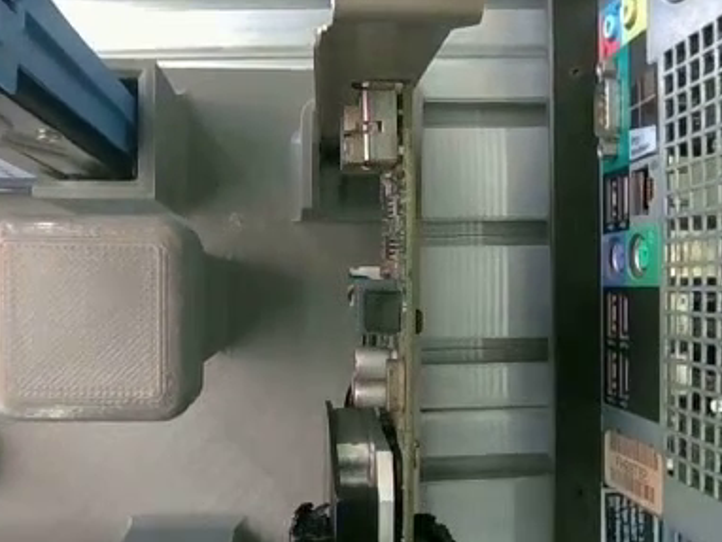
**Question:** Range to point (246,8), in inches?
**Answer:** About 9.9 inches

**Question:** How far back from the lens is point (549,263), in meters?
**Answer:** About 0.255 meters

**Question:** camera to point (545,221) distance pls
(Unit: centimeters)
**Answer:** About 25.5 centimeters

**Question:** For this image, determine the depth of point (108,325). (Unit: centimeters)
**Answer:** About 10.1 centimeters

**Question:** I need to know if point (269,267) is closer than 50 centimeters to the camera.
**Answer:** Yep

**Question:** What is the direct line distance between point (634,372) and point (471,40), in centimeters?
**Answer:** About 12.1 centimeters

